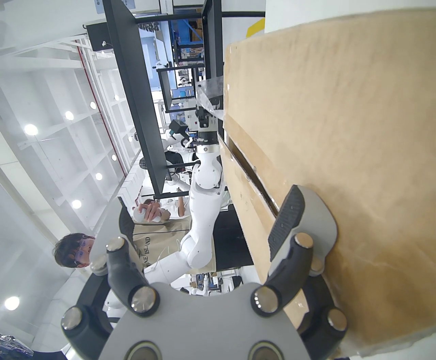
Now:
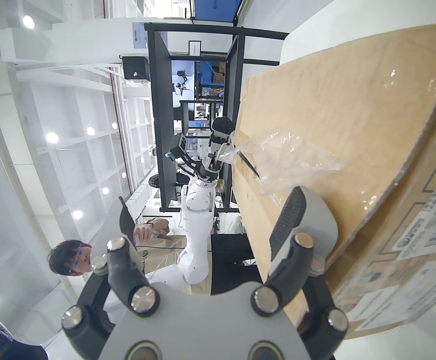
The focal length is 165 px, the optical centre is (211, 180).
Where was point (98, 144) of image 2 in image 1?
[80, 128]
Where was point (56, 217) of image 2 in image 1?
[55, 210]
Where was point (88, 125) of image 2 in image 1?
[65, 109]
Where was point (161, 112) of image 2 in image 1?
[135, 87]
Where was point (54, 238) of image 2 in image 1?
[58, 230]
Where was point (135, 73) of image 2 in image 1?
[103, 43]
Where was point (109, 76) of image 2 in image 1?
[77, 50]
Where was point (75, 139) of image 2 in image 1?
[55, 126]
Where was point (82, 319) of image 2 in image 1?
on the gripper
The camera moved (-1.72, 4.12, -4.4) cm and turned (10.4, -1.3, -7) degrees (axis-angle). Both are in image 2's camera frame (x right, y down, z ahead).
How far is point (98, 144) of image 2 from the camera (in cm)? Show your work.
In image 1: (80, 128)
Lens distortion: small
With the camera's turn undone = (80, 128) rotated by (-10.4, 1.3, 7) degrees = (97, 146)
Shift in y = 146 - 144 = 2 px, too small to triangulate
Depth ≈ 423.7 cm
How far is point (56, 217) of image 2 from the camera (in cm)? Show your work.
In image 1: (55, 210)
Lens distortion: small
With the camera's turn undone = (55, 210) rotated by (-10.4, 1.3, 7) degrees = (52, 221)
Shift in x = 52 - 56 = -4 px, too small to triangulate
Depth ≈ 267.4 cm
